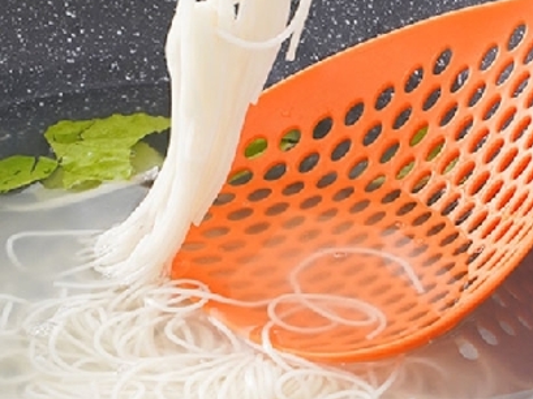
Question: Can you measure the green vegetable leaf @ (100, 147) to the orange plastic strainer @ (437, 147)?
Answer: Estimated: 13.7 cm.

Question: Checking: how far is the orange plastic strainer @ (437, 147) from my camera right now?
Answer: I'd estimate 79.6 cm.

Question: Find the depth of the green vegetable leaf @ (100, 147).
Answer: It's roughly 84.0 cm from the lens.

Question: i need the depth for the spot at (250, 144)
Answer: Close to 81.3 cm.

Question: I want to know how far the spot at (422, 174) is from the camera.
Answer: That's 79.4 cm.

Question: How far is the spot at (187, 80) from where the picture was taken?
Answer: About 78.6 cm from the camera.

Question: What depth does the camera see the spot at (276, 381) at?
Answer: It's about 74.2 cm away.

